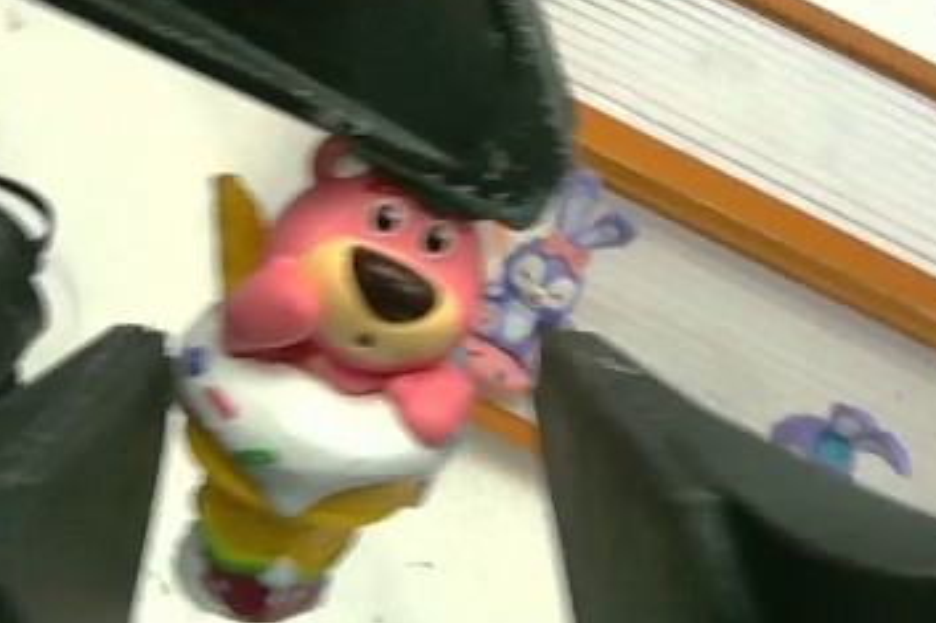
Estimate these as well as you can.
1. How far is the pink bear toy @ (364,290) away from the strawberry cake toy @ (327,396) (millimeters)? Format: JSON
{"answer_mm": 15}
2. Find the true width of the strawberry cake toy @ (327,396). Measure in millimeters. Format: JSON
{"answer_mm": 36}
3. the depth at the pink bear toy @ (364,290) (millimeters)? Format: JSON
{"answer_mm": 127}
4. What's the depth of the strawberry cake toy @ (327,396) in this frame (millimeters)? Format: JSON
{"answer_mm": 130}
